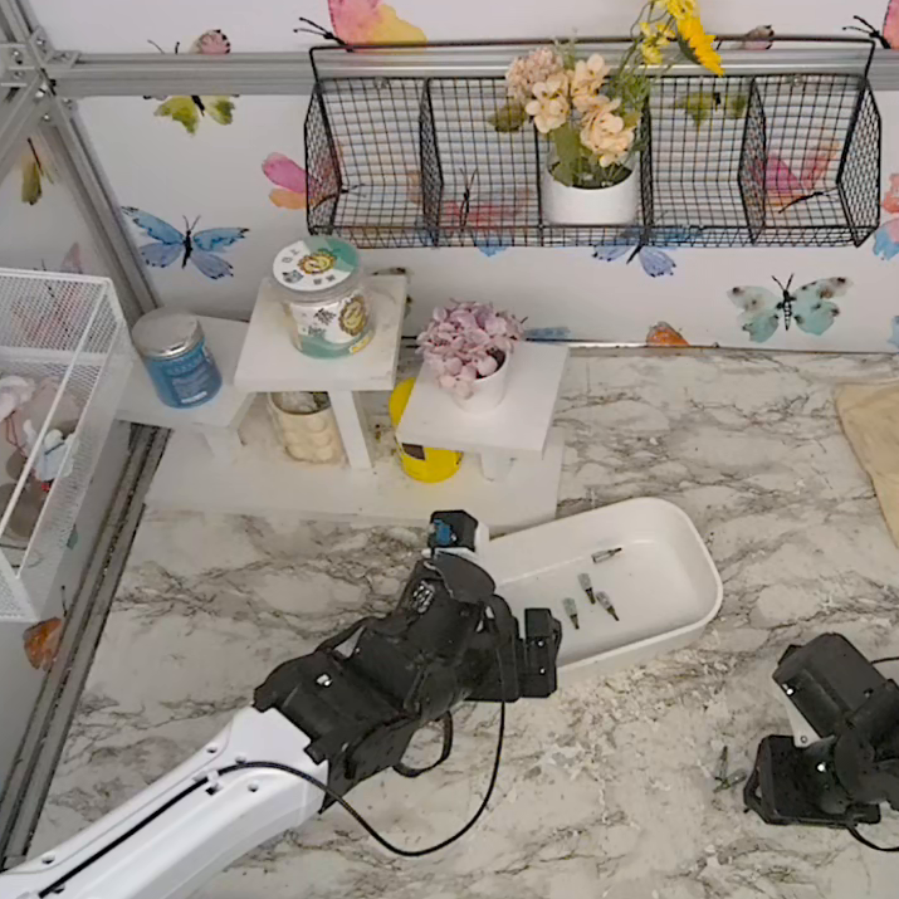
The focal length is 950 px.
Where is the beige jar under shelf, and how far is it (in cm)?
(304, 420), 104.9 cm
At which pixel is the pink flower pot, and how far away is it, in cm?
(468, 345), 88.3 cm
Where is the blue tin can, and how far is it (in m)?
(174, 345), 0.909 m
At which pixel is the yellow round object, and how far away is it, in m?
(428, 465), 1.056 m
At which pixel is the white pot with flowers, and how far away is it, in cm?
(587, 107), 82.6 cm
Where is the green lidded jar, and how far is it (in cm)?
(327, 316), 86.6 cm
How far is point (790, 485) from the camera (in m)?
1.10
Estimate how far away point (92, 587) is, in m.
1.07
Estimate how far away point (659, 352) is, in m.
1.25
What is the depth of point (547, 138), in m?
0.83
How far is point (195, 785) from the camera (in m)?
0.50
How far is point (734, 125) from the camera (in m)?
0.99
